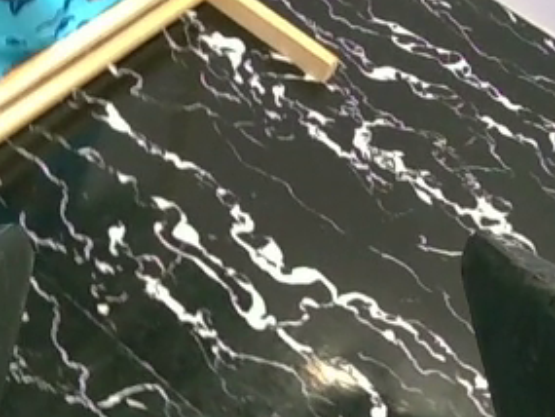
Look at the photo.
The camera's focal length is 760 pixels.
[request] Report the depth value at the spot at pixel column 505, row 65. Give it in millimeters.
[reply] 708
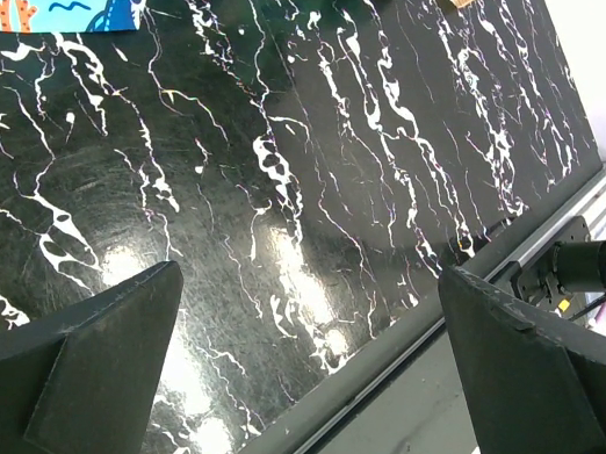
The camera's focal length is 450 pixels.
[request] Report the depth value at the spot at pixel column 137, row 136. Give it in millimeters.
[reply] 315
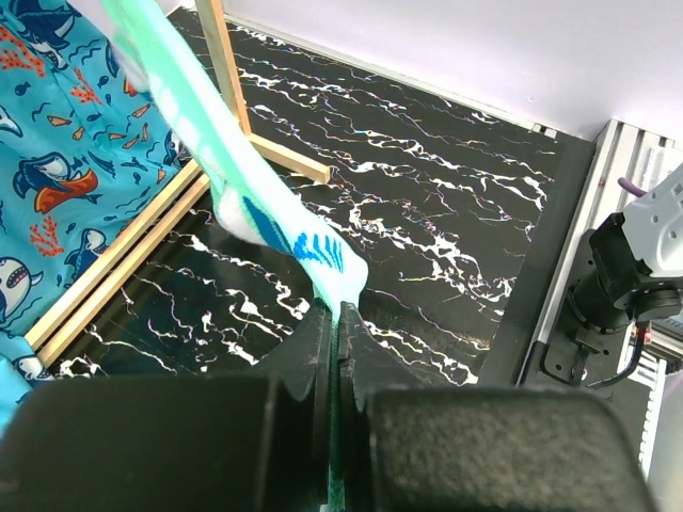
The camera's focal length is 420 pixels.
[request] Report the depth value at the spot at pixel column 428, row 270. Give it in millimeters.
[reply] 492
